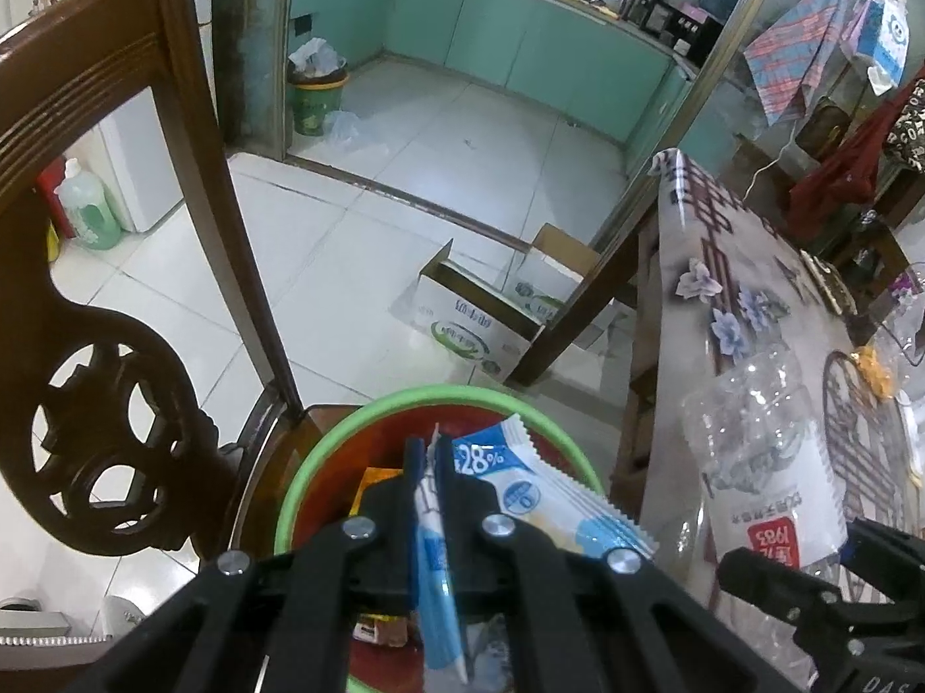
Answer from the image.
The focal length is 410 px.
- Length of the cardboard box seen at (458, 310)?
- 0.328 meters.
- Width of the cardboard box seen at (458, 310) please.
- I'd estimate 0.210 meters.
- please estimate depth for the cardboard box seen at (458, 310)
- Around 1.005 meters.
